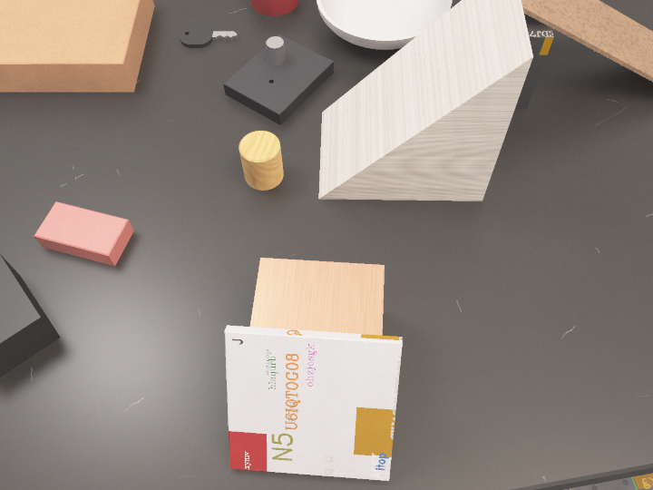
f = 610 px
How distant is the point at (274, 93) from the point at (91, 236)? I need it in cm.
17.6
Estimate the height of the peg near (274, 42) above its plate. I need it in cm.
1.7
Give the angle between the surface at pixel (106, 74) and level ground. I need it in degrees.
90
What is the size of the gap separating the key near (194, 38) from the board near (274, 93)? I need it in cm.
3.6
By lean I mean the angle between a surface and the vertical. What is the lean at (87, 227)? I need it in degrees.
90
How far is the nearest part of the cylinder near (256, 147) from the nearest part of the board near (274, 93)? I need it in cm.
3.6
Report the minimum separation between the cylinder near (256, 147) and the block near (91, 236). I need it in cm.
8.6
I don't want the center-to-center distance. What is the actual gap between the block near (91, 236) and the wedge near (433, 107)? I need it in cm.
13.1
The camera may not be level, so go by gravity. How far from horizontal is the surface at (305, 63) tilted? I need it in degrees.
0
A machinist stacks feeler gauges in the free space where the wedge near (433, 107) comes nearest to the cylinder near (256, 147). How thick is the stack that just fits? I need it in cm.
2.7
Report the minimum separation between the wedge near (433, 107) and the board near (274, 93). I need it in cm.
1.8
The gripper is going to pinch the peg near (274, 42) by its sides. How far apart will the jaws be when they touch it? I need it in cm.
1.4
